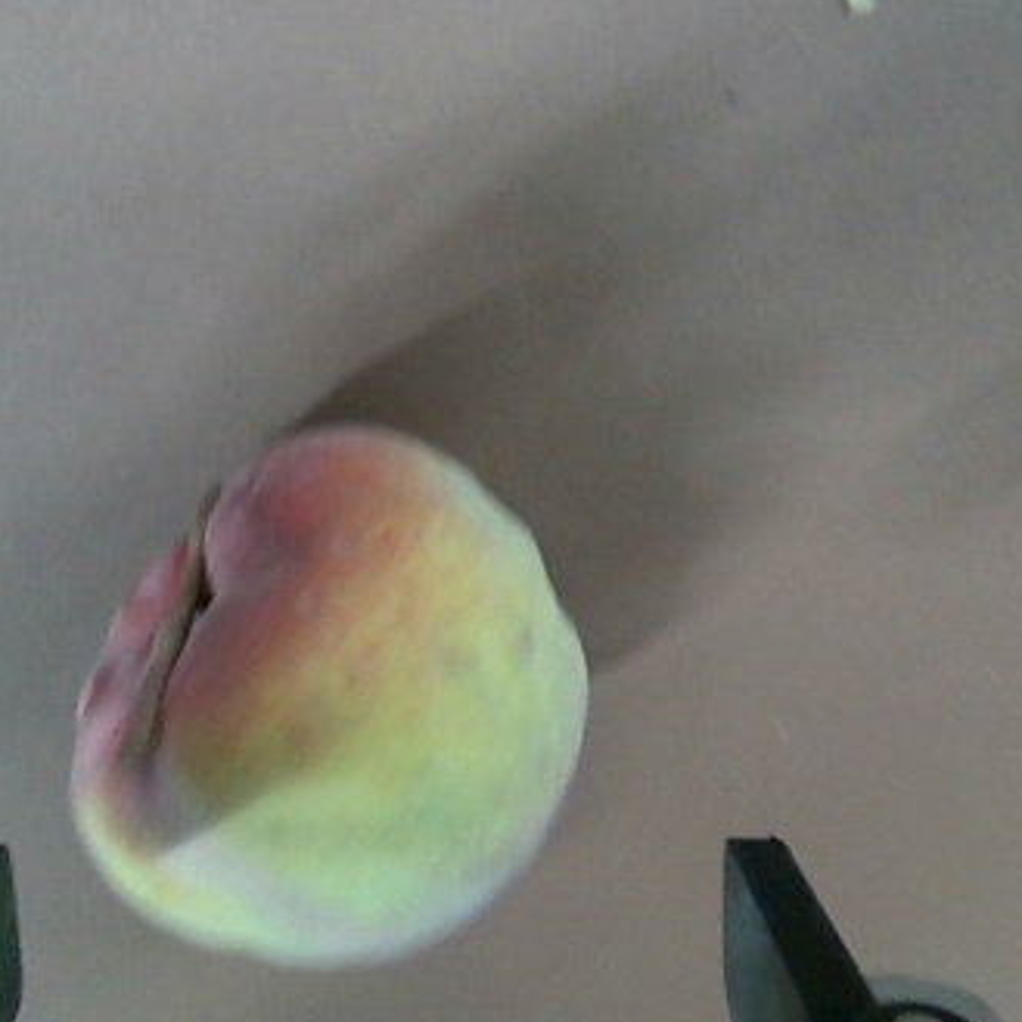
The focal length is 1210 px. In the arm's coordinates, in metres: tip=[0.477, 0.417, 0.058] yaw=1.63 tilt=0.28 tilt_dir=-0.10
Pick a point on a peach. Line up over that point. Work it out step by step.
Peach: at (337, 694)
Going straight down, the gripper lands at: (372, 865)
Offset right in the picture ≈ -0.005 m
Offset up in the picture ≈ 0.024 m
Picture right, in the arm's axes = (cos(yaw), sin(yaw)) = (cos(1.63), sin(1.63)) = (-0.059, 0.998)
Picture up, in the arm's axes = (-sin(yaw), cos(yaw)) = (-0.998, -0.059)
Move = offset right × picture right + offset up × picture up = -0.005 × (-0.059, 0.998) + 0.024 × (-0.998, -0.059) = (-0.024, -0.006) m
Target = tip + move = (0.477, 0.417) + (-0.024, -0.006) = (0.453, 0.411) m
Distance to move = √((-0.024)² + (-0.006)²) = 0.025 m
Lined up to begin with (within 0.02 m)? 0.025 ≥ 0.02, so no
